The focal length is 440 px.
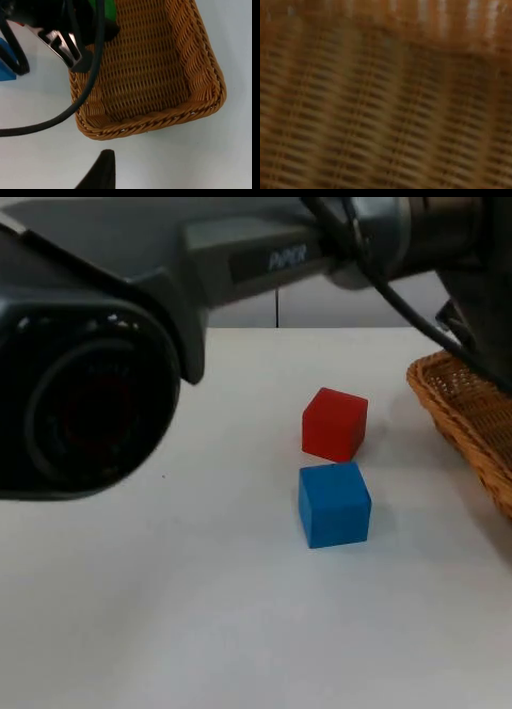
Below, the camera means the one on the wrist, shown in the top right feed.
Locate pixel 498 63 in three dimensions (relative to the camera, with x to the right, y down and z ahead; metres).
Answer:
(0.058, -0.016, 0.231)

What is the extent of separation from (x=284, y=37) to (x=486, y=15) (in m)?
0.10

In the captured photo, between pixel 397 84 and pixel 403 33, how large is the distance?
0.03 metres

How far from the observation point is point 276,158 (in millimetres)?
201

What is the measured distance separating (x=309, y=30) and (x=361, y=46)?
0.03 m

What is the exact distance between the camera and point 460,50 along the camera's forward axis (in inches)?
9.14

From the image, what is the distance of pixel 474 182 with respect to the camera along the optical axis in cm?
20.5

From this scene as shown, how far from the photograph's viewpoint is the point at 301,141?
20.7 cm

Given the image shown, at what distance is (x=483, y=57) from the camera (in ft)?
0.76

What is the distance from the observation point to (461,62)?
23.1 cm

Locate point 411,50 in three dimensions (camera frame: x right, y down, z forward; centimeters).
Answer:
(1.4, -2.3, 23.2)

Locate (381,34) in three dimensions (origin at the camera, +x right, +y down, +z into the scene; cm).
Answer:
(-0.3, -3.2, 23.4)

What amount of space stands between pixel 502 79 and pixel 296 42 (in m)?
0.11

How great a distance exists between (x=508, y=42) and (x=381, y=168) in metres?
0.09

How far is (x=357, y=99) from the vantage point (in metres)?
0.22

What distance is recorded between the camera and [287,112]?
21.2cm

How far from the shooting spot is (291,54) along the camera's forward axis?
0.23m

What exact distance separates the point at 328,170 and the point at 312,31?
75 millimetres
